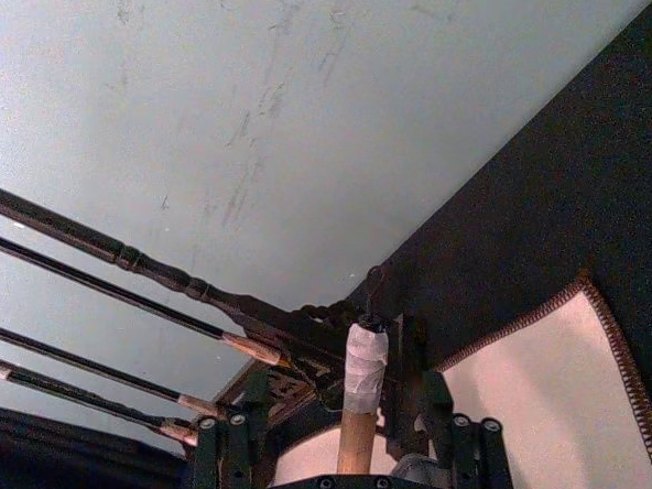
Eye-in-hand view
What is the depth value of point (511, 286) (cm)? 25.7 centimeters.
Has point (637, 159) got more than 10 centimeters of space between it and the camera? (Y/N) Y
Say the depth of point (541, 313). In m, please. That's 0.224 meters.
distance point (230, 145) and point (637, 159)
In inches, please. 11.3 inches or so.
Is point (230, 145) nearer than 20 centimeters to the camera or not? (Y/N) N
